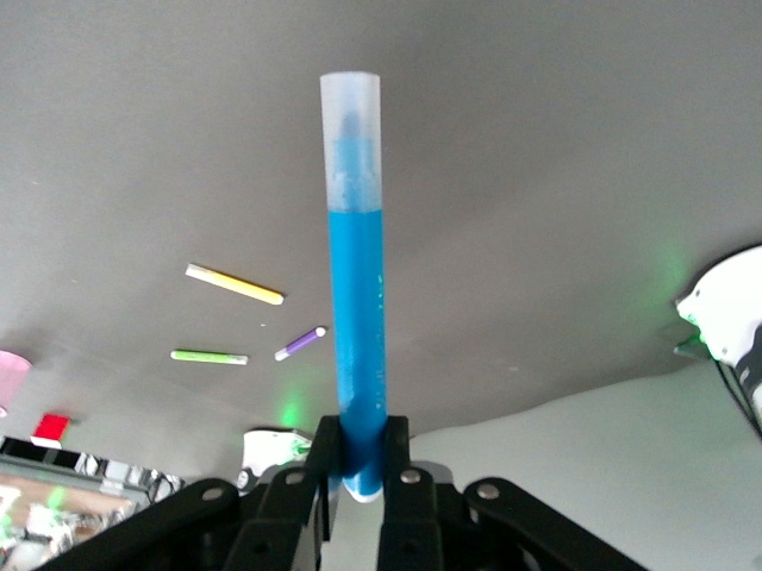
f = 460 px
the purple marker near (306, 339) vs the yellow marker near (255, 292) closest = The yellow marker.
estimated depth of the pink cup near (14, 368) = 91 cm.
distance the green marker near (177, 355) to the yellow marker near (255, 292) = 29 cm.
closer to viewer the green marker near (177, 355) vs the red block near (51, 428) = The green marker.
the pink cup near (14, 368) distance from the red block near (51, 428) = 37 cm.
